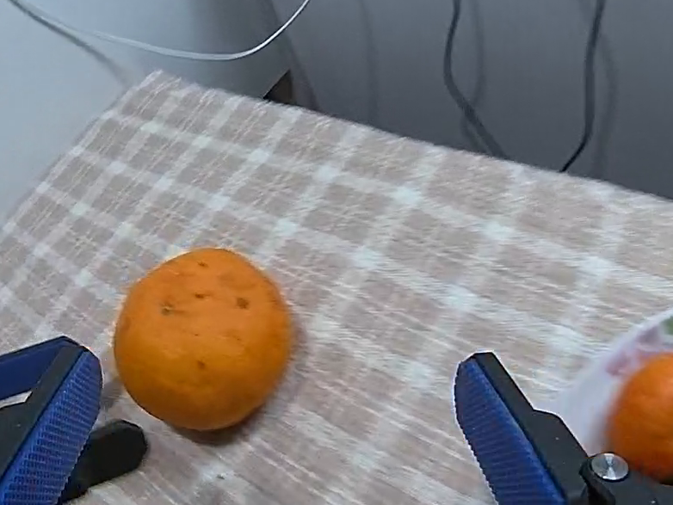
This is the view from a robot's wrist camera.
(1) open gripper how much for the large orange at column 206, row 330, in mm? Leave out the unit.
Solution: 71
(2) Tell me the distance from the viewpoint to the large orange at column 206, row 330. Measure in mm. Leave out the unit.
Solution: 186
